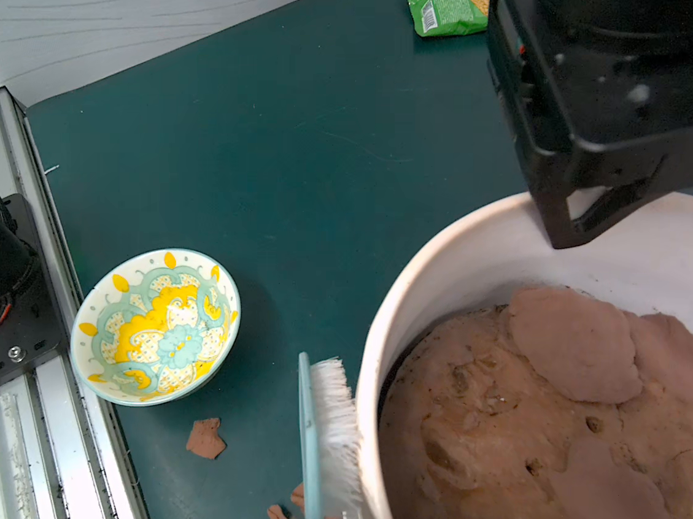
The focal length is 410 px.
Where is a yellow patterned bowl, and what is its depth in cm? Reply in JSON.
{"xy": [155, 328], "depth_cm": 36.4}
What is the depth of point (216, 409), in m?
0.333
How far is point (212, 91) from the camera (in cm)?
54.4
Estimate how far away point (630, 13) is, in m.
0.112
